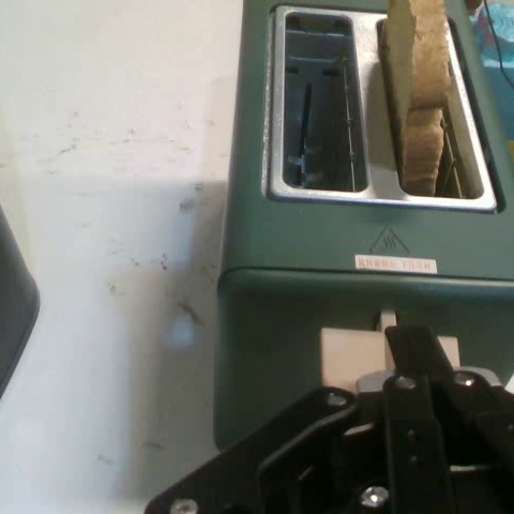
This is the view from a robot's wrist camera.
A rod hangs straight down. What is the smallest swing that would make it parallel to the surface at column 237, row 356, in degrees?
2
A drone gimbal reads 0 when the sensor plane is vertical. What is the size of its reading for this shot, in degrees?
50
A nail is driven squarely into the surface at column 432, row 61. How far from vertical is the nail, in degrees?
38
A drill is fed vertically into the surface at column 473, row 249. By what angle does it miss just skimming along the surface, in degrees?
87
